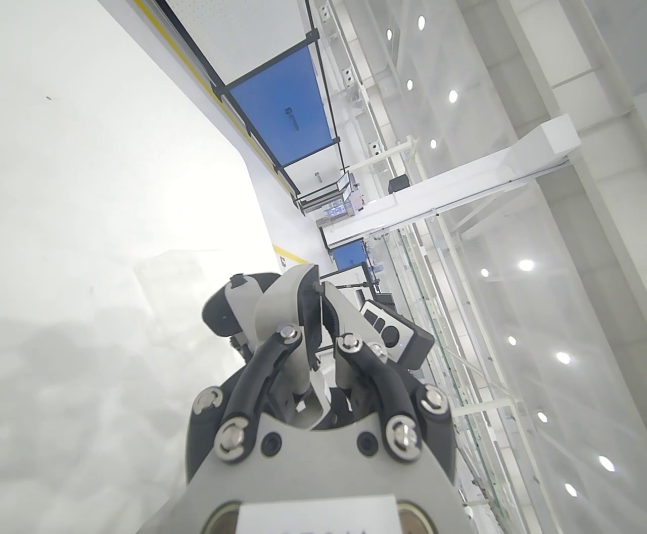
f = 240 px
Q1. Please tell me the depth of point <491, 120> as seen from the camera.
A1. 3166mm

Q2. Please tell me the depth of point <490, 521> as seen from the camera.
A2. 4302mm

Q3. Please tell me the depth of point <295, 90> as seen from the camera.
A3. 2172mm

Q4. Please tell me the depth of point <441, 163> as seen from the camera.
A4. 4432mm

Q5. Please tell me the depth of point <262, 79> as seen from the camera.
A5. 2006mm

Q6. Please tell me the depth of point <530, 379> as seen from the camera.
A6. 3714mm

